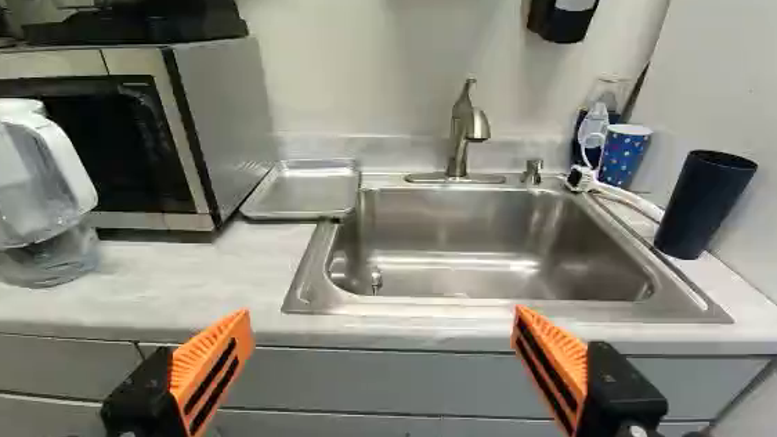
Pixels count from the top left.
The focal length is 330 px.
1. Camera-wise, the faucet at (469, 126) or the blue patterned cup at (625, 144), which is closer?
faucet
2. Actual length of the dark cup at (715, 177), please. Give it in inches.
7.2
3. From the camera, how far is the dark cup at (715, 177) in inches?
19.1
